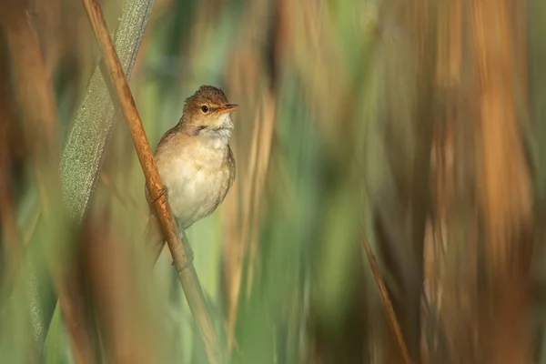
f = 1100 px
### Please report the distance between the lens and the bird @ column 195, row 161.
Approximately 62.0cm.

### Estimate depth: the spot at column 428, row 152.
Approximately 43.5cm.

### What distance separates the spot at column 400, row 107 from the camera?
Approximately 44.5cm.

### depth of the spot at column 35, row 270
Approximately 39.5cm.

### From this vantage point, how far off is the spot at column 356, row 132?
Approximately 41.2cm.

